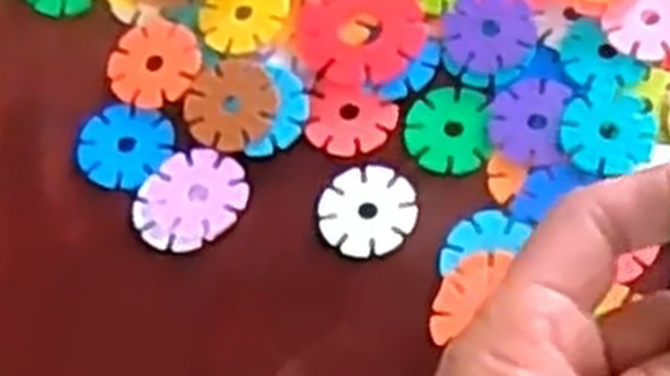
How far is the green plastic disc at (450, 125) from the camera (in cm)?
39.8
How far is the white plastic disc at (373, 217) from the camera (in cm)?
38.5
